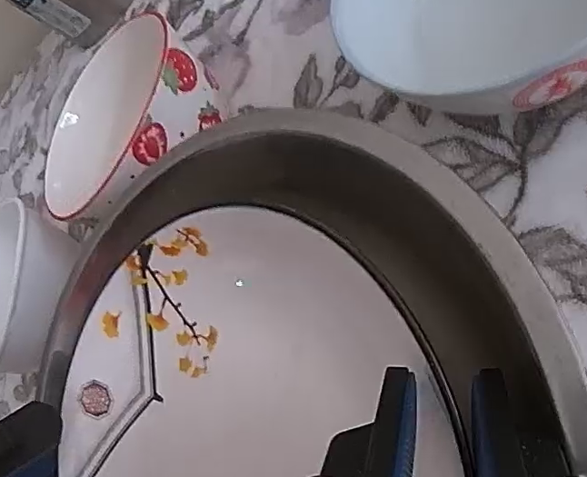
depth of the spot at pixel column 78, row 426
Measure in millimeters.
approx. 215 millimeters

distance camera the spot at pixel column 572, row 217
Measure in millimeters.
approx. 160 millimeters

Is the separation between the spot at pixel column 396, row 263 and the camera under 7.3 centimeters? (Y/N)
N

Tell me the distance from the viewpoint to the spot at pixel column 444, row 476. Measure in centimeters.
approx. 11.2 centimeters

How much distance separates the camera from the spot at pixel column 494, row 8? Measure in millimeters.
approx. 178 millimeters

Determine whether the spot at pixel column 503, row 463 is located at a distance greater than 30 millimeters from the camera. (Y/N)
Y

